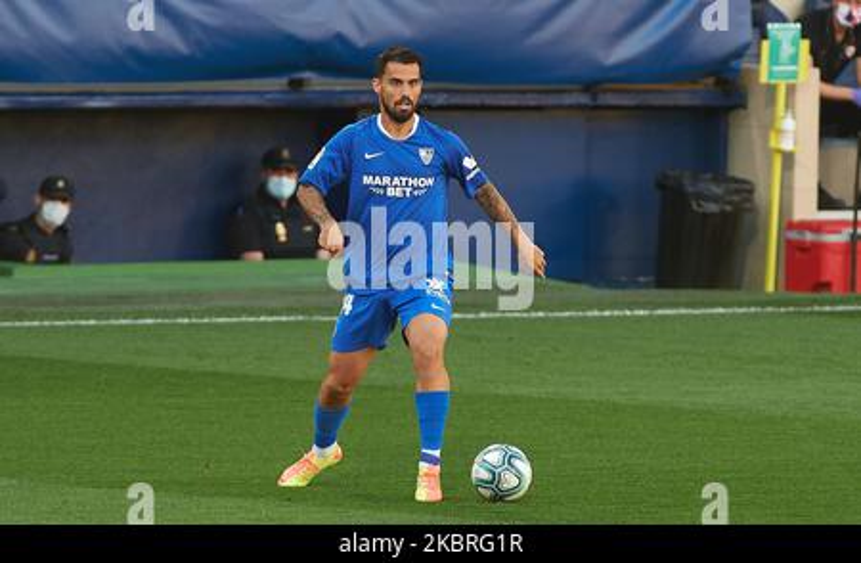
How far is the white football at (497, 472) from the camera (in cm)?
1188.3
